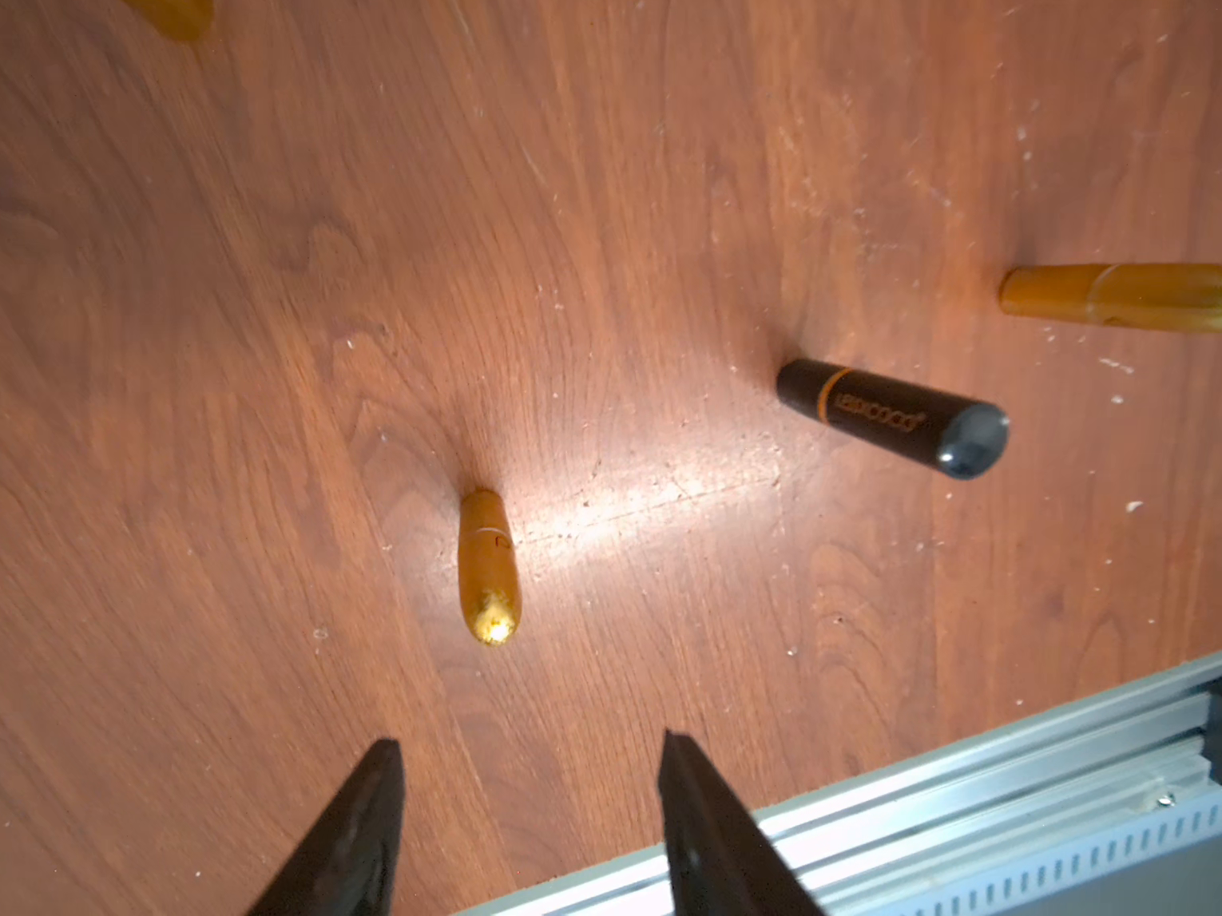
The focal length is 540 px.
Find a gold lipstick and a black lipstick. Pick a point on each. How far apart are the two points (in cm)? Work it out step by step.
Gold lipstick: at (486, 568), depth ≈ 16.1 cm
Black lipstick: at (894, 416), depth ≈ 15.7 cm
Difference across the image ≈ 12.7 cm
Depth difference = 16.1 - 15.7 = 0.4 cm
Distance = √(difference across the image² + depth difference²) = √(12.7² + 0.4²) = 12.7 cm
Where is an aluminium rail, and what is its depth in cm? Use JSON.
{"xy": [1025, 753], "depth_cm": 29.7}
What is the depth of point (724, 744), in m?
0.267
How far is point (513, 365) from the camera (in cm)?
19.9
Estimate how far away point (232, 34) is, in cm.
16.0
